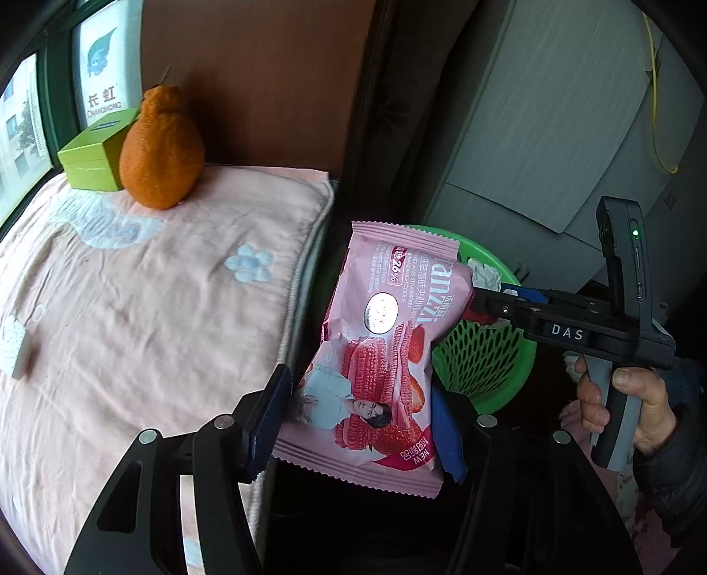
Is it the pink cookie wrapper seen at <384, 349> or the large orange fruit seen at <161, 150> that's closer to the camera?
pink cookie wrapper
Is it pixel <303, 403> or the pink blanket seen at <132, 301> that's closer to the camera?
pixel <303, 403>
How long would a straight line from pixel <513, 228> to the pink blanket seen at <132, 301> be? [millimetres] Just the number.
757
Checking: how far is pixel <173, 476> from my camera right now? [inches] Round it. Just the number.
2
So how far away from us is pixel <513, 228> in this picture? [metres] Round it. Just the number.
0.59
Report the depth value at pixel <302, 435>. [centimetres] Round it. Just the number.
10
